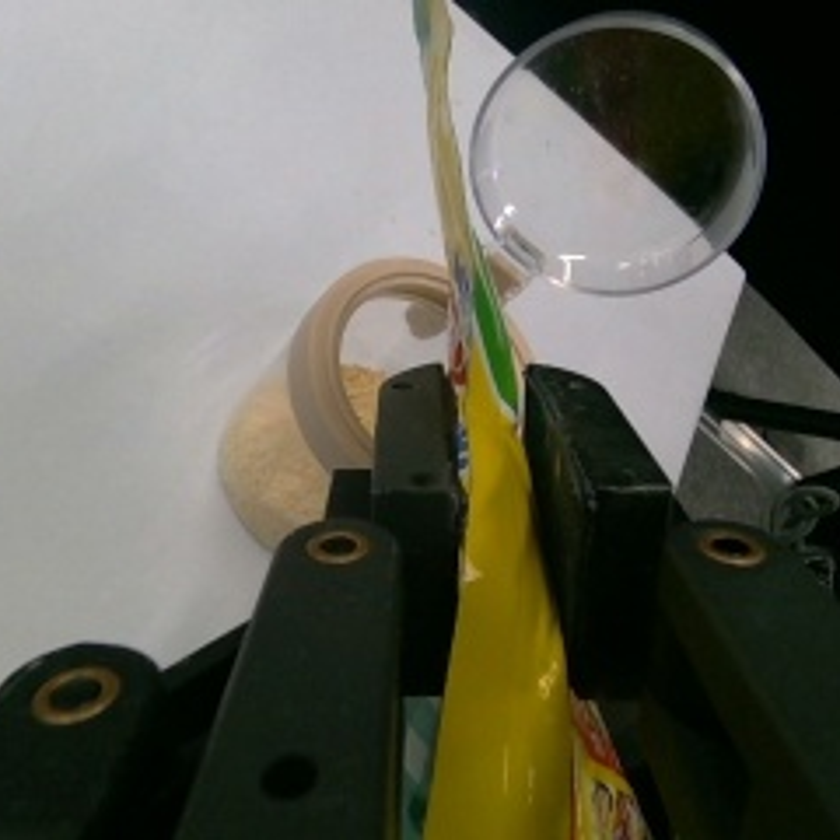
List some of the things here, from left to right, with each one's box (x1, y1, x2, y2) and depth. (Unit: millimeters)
beige tape roll: [287, 259, 532, 469]; 202 mm
clear round plastic lid: [469, 10, 766, 294]; 214 mm

